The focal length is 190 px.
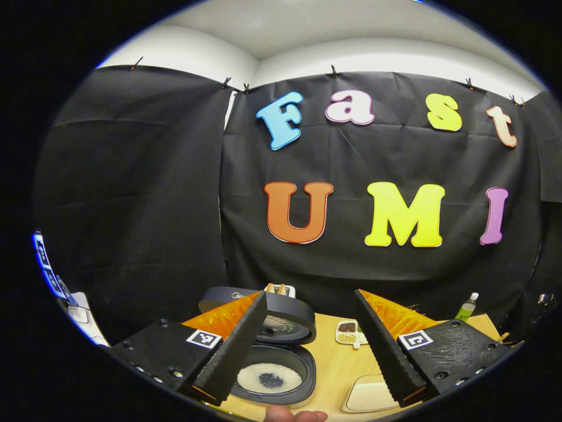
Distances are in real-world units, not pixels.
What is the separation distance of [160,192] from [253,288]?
2.305 ft

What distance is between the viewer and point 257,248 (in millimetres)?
885

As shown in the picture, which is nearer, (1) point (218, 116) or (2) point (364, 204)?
(2) point (364, 204)

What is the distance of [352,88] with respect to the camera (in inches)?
26.45

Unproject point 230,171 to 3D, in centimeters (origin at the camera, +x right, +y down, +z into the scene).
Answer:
(-27.0, -23.3, 94.4)

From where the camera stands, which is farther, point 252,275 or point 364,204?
point 252,275

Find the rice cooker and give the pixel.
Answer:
[271,357]

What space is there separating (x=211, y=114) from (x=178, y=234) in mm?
713

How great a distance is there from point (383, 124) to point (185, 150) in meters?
0.91

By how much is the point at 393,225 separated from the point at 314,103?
747mm

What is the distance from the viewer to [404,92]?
0.55 m

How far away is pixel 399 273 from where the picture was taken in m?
0.60

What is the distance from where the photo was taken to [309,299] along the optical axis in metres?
0.75

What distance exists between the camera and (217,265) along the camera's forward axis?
913 mm

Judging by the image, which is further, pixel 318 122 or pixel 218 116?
pixel 218 116

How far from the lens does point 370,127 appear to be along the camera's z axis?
0.66 m

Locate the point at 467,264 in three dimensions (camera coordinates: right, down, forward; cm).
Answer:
(74.1, 25.6, 44.0)

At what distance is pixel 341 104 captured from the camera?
707 mm
